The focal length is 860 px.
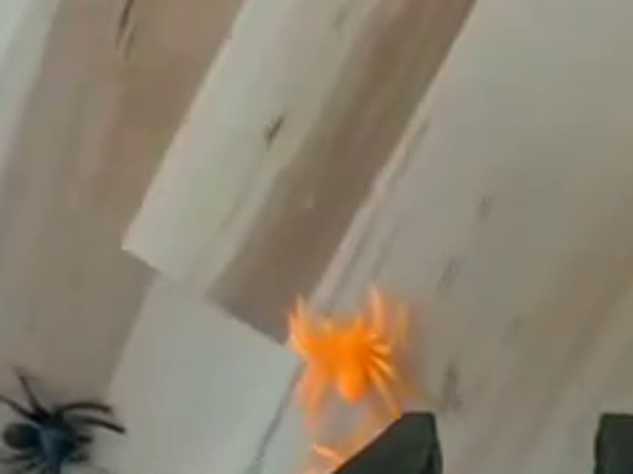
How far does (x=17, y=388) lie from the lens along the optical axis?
0.211 meters

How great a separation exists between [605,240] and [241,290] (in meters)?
0.081

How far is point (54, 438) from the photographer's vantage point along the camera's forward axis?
0.209m

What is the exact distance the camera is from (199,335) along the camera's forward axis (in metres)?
0.199

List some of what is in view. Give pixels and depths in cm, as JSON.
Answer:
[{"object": "orange spider", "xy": [352, 346], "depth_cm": 19.0}, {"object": "black spider", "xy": [51, 435], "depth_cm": 20.9}]

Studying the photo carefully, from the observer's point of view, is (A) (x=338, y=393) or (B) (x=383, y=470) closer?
(B) (x=383, y=470)

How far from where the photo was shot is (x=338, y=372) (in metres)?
0.191

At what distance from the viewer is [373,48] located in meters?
0.187

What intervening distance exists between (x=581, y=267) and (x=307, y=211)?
6.1cm

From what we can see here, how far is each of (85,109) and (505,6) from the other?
9.6 cm

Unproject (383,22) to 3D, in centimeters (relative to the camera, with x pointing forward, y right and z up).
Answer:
(18.6, 1.5, 4.5)

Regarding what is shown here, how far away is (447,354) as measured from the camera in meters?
0.185

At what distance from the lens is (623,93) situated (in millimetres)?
173

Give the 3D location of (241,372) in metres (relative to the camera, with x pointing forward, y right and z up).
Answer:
(0.197, -0.016, -0.031)

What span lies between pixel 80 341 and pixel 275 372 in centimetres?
4.7

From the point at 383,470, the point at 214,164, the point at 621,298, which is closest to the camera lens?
the point at 383,470

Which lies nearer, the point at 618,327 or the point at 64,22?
the point at 618,327

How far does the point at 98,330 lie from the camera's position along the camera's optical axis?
0.205 metres
